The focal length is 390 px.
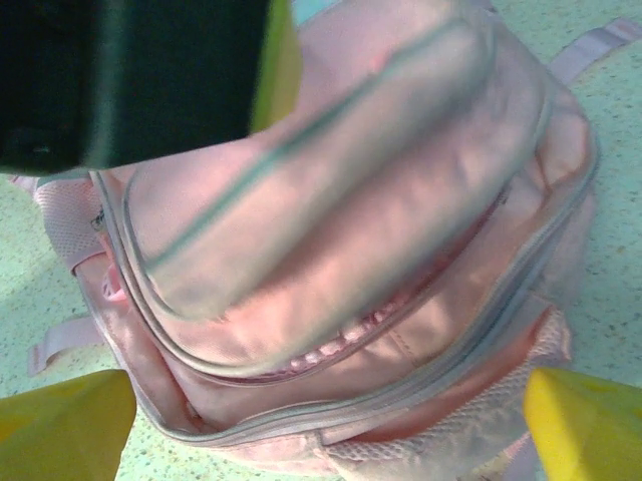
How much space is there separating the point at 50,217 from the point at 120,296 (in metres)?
0.107

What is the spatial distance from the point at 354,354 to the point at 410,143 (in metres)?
0.105

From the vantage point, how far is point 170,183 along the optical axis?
22.1 cm

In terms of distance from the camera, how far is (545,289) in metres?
0.192

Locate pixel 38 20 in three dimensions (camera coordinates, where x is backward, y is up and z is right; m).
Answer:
(-0.070, 0.040, -0.051)

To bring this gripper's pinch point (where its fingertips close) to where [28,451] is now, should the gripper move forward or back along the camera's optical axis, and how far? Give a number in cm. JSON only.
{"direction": "back", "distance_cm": 3.0}

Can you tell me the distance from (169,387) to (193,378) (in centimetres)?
2.1

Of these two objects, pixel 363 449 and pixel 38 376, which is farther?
pixel 38 376

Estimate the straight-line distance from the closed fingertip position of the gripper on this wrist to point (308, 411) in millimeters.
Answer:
105

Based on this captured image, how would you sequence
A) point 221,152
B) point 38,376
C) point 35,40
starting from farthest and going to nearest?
point 38,376
point 221,152
point 35,40

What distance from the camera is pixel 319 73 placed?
0.212m

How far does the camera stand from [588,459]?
0.073m

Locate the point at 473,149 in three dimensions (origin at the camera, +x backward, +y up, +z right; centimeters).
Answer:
(-18.6, 4.5, 7.2)

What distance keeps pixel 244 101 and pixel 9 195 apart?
46.4 centimetres

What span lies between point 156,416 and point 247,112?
0.191m

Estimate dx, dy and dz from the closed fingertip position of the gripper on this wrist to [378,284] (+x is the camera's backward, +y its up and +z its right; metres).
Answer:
(-0.092, 0.016, 0.025)

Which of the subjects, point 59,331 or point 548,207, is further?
point 59,331

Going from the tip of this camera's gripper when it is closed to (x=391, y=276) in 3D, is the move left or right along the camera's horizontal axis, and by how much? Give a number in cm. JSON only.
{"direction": "right", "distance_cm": 3.1}

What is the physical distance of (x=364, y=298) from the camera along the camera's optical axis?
0.187 m

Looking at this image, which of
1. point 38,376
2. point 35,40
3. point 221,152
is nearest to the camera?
point 35,40

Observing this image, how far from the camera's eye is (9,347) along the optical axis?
335mm

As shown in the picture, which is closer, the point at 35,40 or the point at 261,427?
the point at 35,40

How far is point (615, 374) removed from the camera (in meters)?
0.218

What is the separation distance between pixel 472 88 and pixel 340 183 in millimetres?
77

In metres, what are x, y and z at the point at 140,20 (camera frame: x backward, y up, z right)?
(-0.073, 0.042, -0.034)

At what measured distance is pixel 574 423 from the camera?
7.7 cm

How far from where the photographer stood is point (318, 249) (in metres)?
0.190
